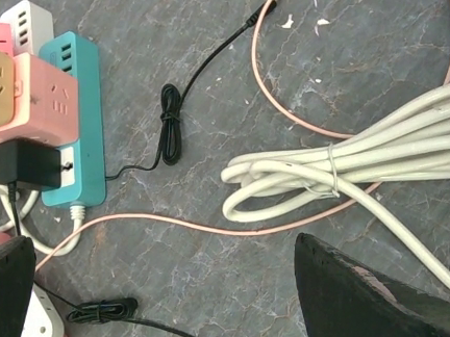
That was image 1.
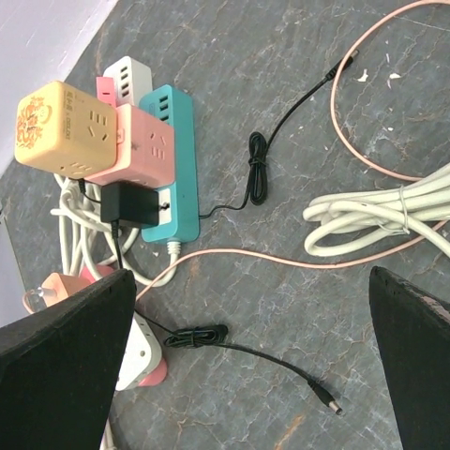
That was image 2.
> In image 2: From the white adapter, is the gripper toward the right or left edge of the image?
right
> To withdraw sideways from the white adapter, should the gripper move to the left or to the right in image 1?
right
